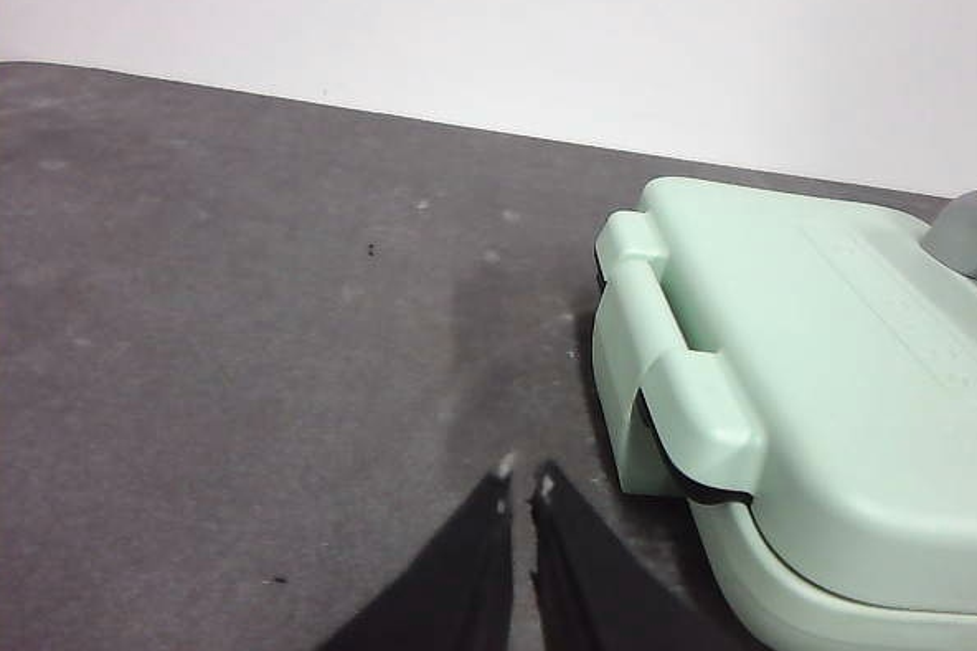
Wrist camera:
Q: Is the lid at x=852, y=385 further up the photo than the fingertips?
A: Yes.
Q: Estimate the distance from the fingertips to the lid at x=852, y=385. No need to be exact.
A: 0.16m.
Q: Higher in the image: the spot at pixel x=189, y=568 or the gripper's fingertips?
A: The gripper's fingertips.
